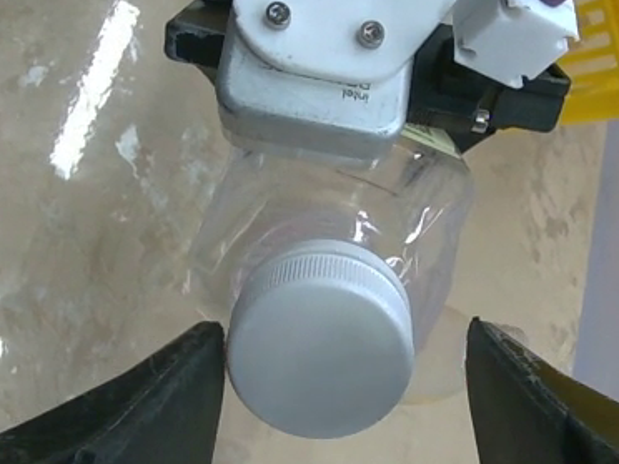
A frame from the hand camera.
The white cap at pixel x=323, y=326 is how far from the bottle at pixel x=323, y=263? The distance is about 1.3 centimetres.
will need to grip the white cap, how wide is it 3.8 centimetres, roughly.
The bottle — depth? Looks like 13.4 centimetres.
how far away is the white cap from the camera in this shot It's roughly 13.4 centimetres from the lens.
